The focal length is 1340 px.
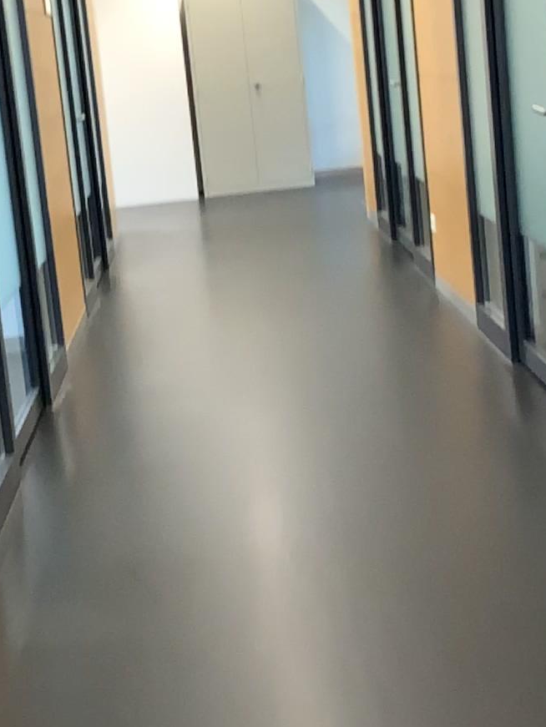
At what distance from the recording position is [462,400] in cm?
489

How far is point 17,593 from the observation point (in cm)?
348

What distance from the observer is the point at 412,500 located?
12.8 feet

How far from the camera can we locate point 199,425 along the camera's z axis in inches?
188

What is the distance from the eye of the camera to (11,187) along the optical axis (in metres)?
4.48

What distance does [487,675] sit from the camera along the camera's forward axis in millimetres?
2871

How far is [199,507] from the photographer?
399cm

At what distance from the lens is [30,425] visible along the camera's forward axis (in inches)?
183

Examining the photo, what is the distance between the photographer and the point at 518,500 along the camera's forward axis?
3872mm
